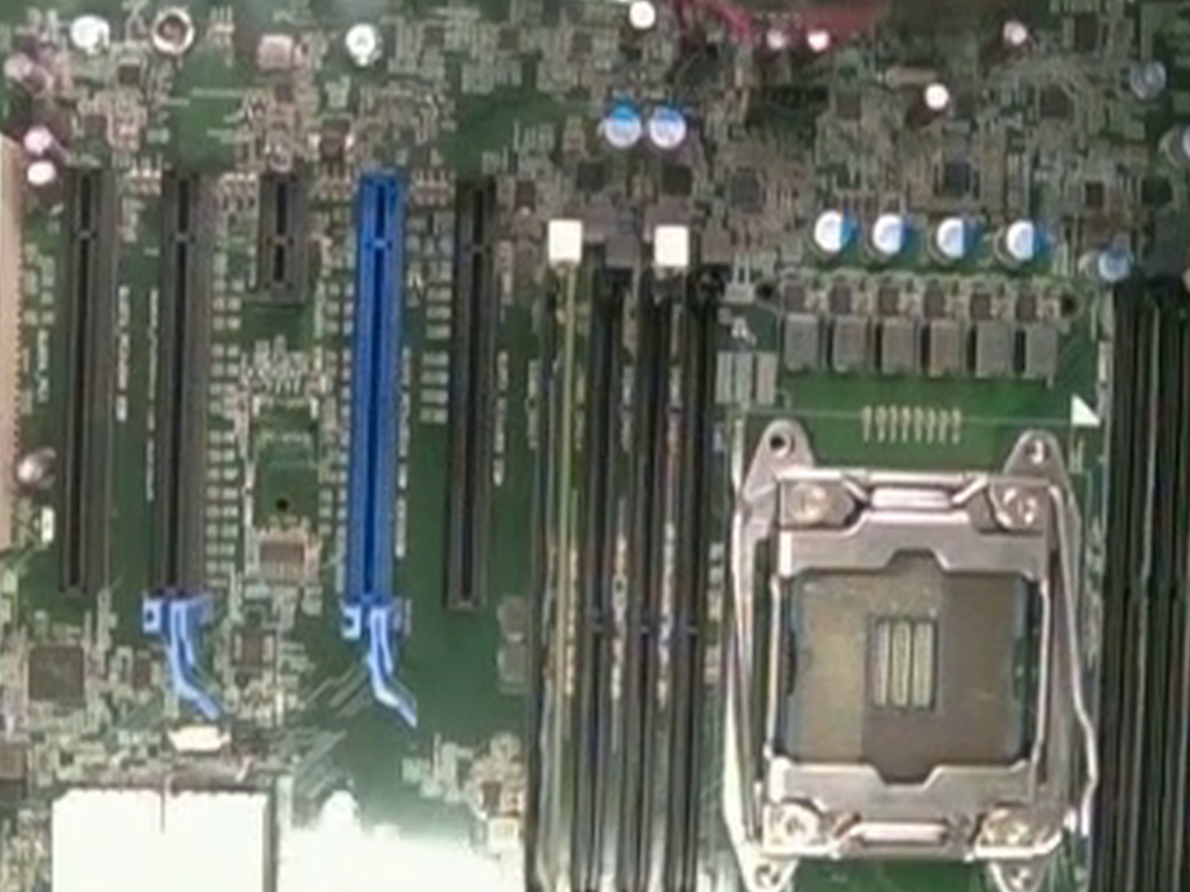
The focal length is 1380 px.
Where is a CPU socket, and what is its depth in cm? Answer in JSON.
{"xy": [904, 704], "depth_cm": 30.4}
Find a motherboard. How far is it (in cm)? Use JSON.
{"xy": [484, 459], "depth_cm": 30.2}
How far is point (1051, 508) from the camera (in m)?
0.303
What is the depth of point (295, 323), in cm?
30.2
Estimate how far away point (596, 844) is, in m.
0.304
